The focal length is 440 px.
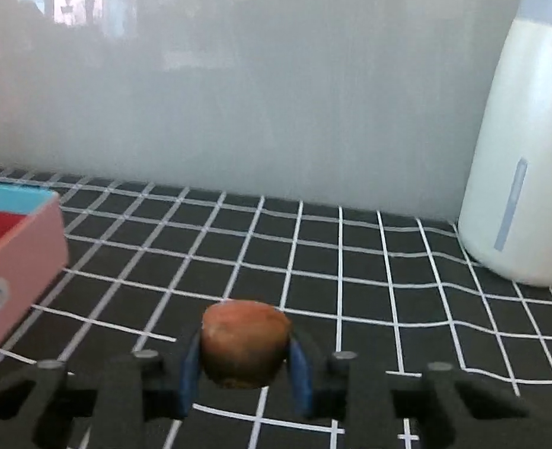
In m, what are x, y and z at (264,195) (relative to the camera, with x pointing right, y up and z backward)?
(-0.012, 0.030, -0.457)

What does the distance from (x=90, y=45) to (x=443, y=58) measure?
1.183 feet

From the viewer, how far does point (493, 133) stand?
1.045 ft

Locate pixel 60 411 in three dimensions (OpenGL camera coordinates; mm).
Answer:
(-41, -36, -73)

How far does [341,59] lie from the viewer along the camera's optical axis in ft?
1.28

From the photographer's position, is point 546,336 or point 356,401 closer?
point 356,401

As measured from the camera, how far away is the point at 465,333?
0.27 m

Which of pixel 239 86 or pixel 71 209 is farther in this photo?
pixel 239 86

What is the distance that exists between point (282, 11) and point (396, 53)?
11.3 centimetres

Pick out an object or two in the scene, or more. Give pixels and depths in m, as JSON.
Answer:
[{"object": "white jug", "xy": [546, 144], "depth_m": 0.281}, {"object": "small brown fruit", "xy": [245, 343], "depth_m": 0.119}]

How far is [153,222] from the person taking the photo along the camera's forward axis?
37.0 centimetres

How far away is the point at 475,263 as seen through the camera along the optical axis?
0.35 meters

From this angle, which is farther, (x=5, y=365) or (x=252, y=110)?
(x=252, y=110)

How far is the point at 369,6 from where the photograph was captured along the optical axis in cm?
36.7

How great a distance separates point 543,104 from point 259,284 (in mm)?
249

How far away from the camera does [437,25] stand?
0.36 metres

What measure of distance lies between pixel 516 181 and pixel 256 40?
0.865ft

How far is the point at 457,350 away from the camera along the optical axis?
249mm
